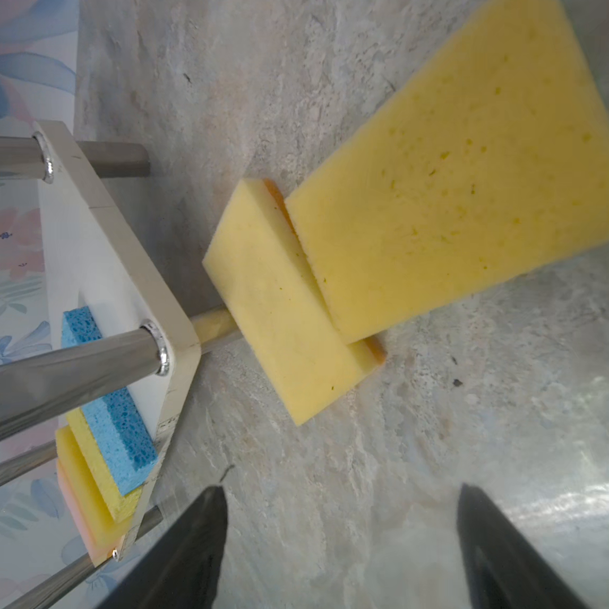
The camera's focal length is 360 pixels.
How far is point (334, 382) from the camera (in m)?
0.179
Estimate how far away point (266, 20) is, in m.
0.176
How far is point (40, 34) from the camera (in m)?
0.325
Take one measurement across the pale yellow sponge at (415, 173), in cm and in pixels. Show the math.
True size: about 11.6 cm
Edge pixels: (294, 226), (599, 95)
Size in the image = sqrt((599 - 294)^2 + (226 - 95)^2) = 332 px
